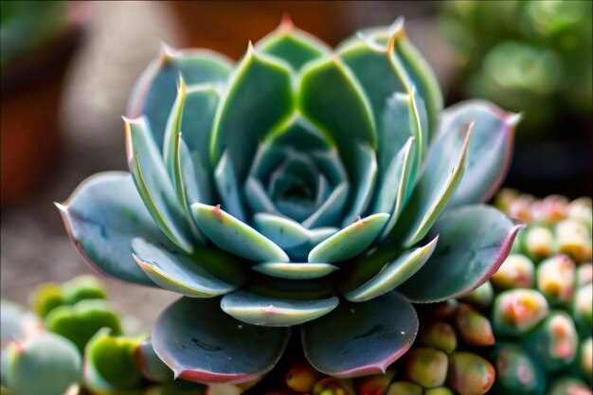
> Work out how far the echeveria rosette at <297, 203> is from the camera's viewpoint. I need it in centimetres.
roughly 27.6 centimetres
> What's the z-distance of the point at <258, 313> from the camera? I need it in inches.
roughly 9.2 inches
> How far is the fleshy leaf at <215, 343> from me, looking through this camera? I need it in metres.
roughly 0.251 metres
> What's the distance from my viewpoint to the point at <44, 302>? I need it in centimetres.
roughly 30.8 centimetres
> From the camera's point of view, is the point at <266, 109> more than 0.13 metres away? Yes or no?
yes
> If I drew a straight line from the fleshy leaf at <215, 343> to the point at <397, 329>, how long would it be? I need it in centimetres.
roughly 4.1 centimetres
